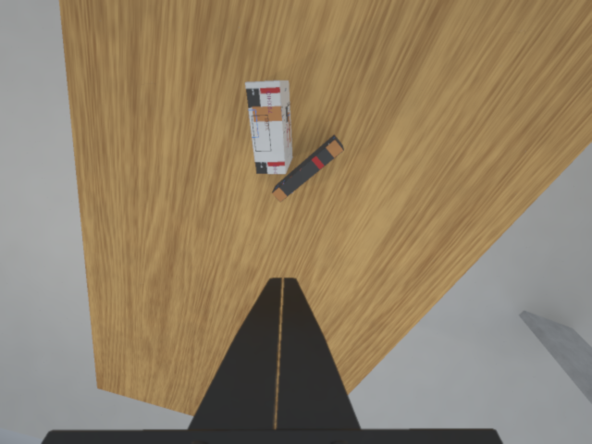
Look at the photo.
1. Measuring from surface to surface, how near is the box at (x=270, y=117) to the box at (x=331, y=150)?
13 millimetres
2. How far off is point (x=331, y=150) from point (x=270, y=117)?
88 millimetres
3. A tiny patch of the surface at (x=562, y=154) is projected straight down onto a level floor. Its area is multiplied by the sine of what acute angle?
90°
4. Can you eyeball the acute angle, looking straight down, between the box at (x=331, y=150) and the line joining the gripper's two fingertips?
42°
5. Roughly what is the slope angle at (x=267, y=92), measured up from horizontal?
0°
